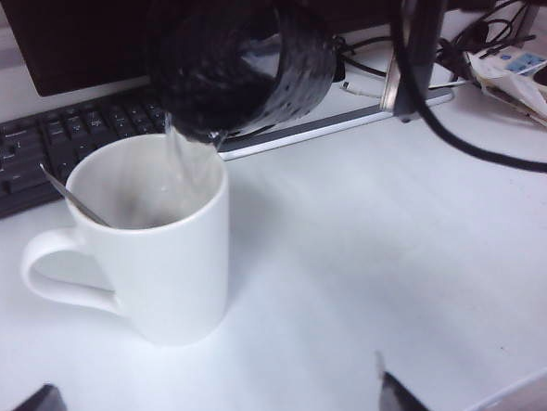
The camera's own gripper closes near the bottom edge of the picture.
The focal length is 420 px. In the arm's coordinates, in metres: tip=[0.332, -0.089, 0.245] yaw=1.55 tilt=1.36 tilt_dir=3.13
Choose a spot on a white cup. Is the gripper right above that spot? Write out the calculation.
White cup: at (164, 269)
Going straight down, the gripper lands: below the picture
Gap right in the picture ≈ -0.043 m
Gap up in the picture ≈ 0.105 m
Picture right, in the arm's axes = (cos(yaw), sin(yaw)) = (cos(1.55), sin(1.55)) = (0.021, 1.000)
Picture up, in the arm's axes = (-sin(yaw), cos(yaw)) = (-1.000, 0.021)
Move = gap right · picture right + gap up · picture up = -0.043 · (0.021, 1.000) + 0.105 · (-1.000, 0.021) = (-0.106, -0.041) m
New position = tip + move = (0.332, -0.089) + (-0.106, -0.041) = (0.226, -0.130) m
Distance to move = √((-0.106)² + (-0.041)²) = 0.114 m
Lined up (within 0.02 m)? 0.114 ≥ 0.02, so no
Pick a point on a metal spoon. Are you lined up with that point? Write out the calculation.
Metal spoon: at (86, 212)
Going straight down, the gripper lands: below the picture
Gap right in the picture ≈ -0.086 m
Gap up in the picture ≈ 0.127 m
Picture right, in the arm's axes = (cos(yaw), sin(yaw)) = (cos(1.55), sin(1.55)) = (0.021, 1.000)
Picture up, in the arm's axes = (-sin(yaw), cos(yaw)) = (-1.000, 0.021)
Move = gap right · picture right + gap up · picture up = -0.086 · (0.021, 1.000) + 0.127 · (-1.000, 0.021) = (-0.129, -0.083) m
New position = tip + move = (0.332, -0.089) + (-0.129, -0.083) = (0.203, -0.172) m
Distance to move = √((-0.129)² + (-0.083)²) = 0.153 m
Lined up (within 0.02 m)? 0.153 ≥ 0.02, so no
